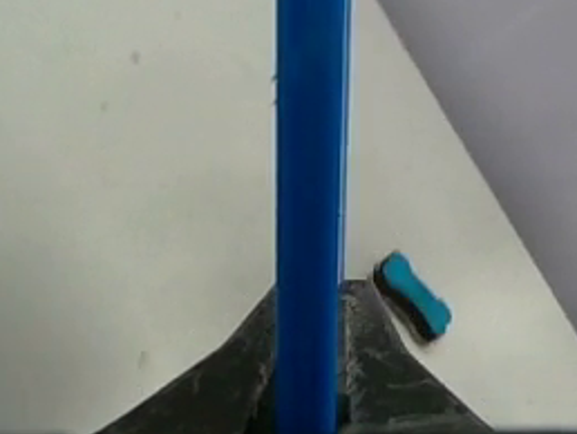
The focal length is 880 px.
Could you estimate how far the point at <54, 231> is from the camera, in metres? 0.505
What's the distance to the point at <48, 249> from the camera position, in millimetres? 494
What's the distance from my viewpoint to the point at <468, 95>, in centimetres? 94.4
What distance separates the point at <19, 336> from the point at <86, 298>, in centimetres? 4.9
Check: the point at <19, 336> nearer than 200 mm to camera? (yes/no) No
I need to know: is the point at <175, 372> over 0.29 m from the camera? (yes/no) Yes
